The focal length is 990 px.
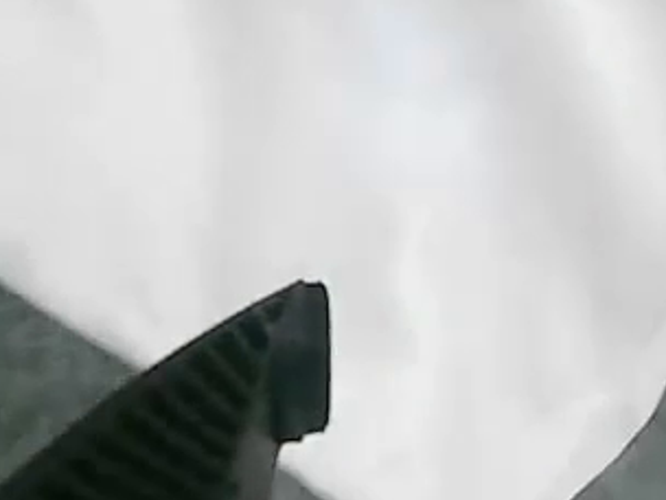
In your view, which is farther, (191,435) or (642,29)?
(642,29)

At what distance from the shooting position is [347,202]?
0.203 meters

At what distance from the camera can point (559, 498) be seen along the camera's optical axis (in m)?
0.223

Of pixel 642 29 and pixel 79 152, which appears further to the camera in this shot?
pixel 79 152

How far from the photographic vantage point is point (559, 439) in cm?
21.7

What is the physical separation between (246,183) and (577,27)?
0.243 ft

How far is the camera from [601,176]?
7.56 inches

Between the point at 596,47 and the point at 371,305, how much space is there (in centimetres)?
7.2

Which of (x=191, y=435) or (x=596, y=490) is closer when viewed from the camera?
(x=191, y=435)

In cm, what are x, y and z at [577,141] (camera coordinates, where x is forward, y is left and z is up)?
(19.0, -4.8, 2.1)

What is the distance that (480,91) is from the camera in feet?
0.622

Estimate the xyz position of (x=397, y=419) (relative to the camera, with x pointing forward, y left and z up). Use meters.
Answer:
(0.222, -0.014, -0.037)

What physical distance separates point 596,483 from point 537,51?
0.097 meters

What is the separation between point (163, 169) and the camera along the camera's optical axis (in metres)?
0.208

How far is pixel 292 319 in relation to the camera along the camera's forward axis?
0.127m

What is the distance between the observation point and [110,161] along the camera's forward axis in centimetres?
20.9

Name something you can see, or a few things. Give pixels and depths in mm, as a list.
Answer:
- white shirt [445,47]: 187 mm
